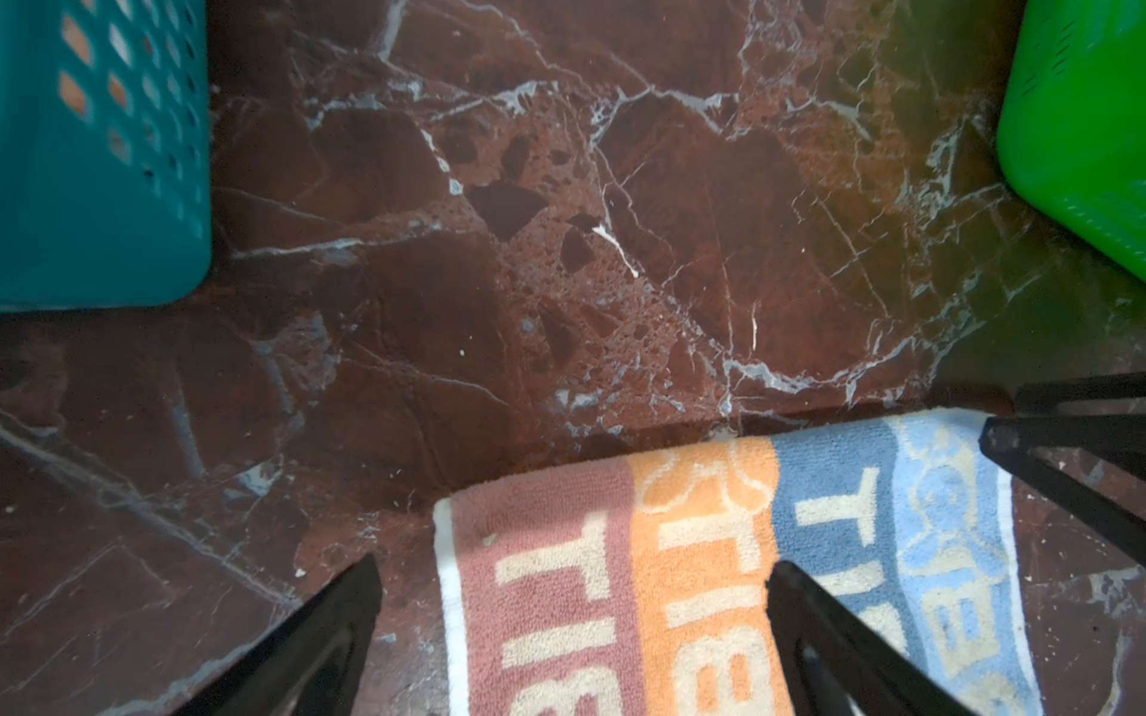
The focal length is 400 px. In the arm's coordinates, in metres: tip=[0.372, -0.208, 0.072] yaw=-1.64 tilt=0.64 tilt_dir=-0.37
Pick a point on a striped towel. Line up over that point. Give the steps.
Striped towel: at (606, 565)
Where the gripper would land: (535, 529)
Error right in the picture ≈ 0.028 m
Error up in the picture ≈ -0.015 m
Picture right, in the arm's axes = (cos(yaw), sin(yaw)) = (cos(-1.64), sin(-1.64)) = (-0.069, -0.998)
Picture up, in the arm's axes = (-sin(yaw), cos(yaw)) = (0.998, -0.069)
Move = error right × picture right + error up × picture up = 0.028 × (-0.069, -0.998) + (-0.015) × (0.998, -0.069) = (-0.017, -0.027) m
Target = tip + move = (0.372, -0.208) + (-0.017, -0.027) = (0.355, -0.235) m
Length of the move = √((-0.017)² + (-0.027)²) = 0.032 m
Lined up before moving (within 0.02 m)? 0.032 ≥ 0.02, so no
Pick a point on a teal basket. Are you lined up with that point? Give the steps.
Teal basket: at (105, 132)
Where the gripper would land: (535, 529)
Error right in the picture ≈ -0.095 m
Error up in the picture ≈ 0.091 m
Picture right, in the arm's axes = (cos(yaw), sin(yaw)) = (cos(-1.64), sin(-1.64)) = (-0.069, -0.998)
Picture up, in the arm's axes = (-sin(yaw), cos(yaw)) = (0.998, -0.069)
Move = error right × picture right + error up × picture up = -0.095 × (-0.069, -0.998) + 0.091 × (0.998, -0.069) = (0.097, 0.089) m
Target = tip + move = (0.372, -0.208) + (0.097, 0.089) = (0.469, -0.119) m
Length of the move = √(0.097² + 0.089²) = 0.132 m
Lined up (within 0.02 m)? 0.132 ≥ 0.02, so no
